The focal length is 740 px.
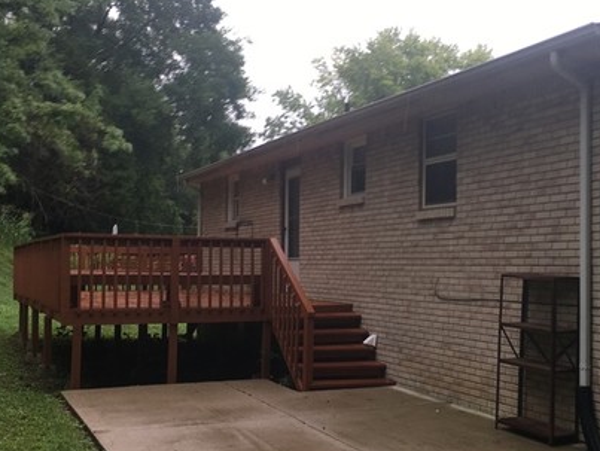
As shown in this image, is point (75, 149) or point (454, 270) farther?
point (75, 149)

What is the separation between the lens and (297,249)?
38.7ft

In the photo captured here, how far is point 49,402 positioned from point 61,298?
1.25m

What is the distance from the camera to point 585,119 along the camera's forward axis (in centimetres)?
561

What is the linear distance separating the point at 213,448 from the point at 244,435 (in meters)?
0.49

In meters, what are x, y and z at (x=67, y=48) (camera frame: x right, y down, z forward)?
(-9.10, -6.96, 29.69)

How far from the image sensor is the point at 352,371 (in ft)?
27.8

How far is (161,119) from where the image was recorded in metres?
31.2

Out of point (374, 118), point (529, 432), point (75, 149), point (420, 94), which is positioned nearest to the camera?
point (529, 432)

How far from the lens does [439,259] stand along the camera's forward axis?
303 inches

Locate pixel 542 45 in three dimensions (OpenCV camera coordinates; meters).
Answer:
(1.81, -1.34, 5.39)

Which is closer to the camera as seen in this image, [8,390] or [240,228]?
[8,390]

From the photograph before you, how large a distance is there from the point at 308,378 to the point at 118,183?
78.5ft

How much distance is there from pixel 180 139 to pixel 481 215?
26839 mm

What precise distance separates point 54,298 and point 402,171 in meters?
4.23

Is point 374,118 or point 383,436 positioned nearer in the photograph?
point 383,436

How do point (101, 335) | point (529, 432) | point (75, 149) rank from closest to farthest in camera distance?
point (529, 432) → point (101, 335) → point (75, 149)

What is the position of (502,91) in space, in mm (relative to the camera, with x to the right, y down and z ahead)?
(1906, -1261, 6836)

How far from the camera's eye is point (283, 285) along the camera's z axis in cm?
869

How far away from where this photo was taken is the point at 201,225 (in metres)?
17.4

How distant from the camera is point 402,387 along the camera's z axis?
822cm

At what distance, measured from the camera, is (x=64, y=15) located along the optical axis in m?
26.0

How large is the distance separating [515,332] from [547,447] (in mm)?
1161
